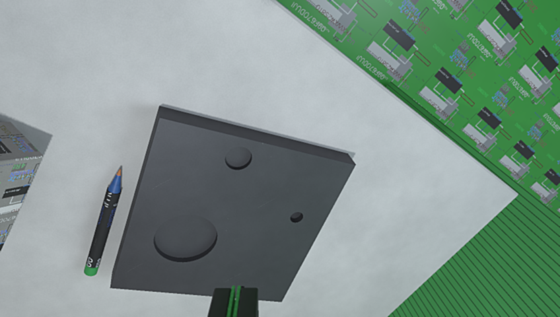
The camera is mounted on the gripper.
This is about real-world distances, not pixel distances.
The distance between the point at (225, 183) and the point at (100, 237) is 10.9 centimetres.
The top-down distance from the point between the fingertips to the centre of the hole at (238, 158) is 8.1 centimetres.
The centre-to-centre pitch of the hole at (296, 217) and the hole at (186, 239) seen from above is 9.4 centimetres.
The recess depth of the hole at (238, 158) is 0.4 centimetres.
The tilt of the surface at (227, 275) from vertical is 90 degrees.
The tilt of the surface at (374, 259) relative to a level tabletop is 0 degrees.
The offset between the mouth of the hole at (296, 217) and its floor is 0.6 centimetres.
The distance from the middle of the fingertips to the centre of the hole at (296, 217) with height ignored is 16.1 centimetres.
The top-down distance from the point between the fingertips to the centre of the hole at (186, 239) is 14.9 centimetres.
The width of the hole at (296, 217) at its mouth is 1.2 centimetres.
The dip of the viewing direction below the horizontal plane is 55 degrees.
